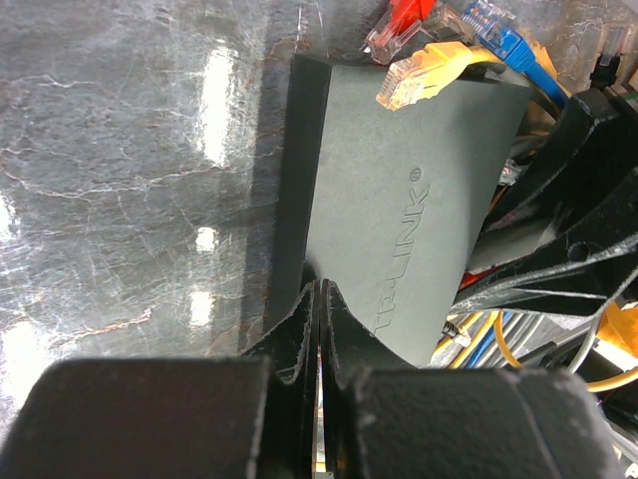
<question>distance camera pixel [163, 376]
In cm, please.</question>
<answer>3.3</answer>
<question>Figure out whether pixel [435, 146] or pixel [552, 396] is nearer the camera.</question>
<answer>pixel [552, 396]</answer>
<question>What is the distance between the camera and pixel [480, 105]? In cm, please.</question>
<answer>15.2</answer>
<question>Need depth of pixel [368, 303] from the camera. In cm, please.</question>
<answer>17.6</answer>
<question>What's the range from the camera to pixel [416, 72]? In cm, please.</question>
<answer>12.0</answer>
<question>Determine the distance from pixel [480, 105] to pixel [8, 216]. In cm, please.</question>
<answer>16.4</answer>
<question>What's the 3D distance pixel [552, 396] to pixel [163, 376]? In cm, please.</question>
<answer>3.3</answer>
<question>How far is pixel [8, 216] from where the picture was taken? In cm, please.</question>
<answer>11.0</answer>
